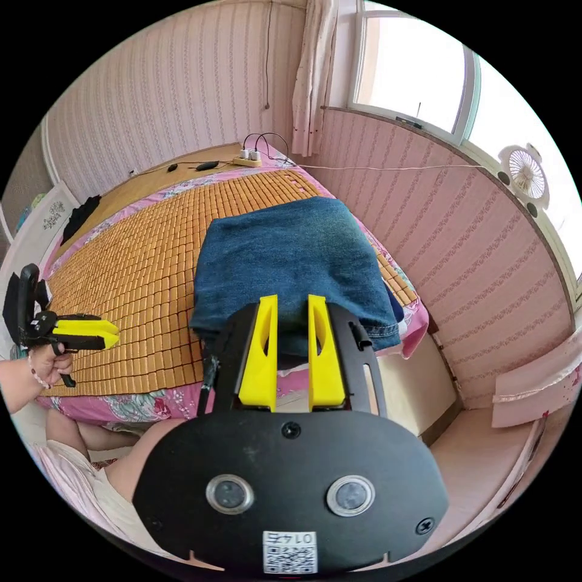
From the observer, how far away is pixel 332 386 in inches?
2.47

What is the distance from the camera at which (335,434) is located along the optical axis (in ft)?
0.14

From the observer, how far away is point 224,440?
0.04 metres

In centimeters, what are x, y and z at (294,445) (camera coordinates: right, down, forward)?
(0.1, 4.5, 3.9)

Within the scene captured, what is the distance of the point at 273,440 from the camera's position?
0.04 m

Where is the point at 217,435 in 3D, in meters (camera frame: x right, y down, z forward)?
(-0.024, 0.045, 0.040)

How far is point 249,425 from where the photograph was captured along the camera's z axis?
0.04 m

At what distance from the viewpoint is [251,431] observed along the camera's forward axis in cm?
4.3

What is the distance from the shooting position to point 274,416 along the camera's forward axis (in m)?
0.05

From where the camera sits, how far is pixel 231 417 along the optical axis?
4.6cm

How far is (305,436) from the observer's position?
0.04 metres

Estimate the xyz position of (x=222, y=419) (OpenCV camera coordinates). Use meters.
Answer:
(-0.024, 0.042, 0.045)
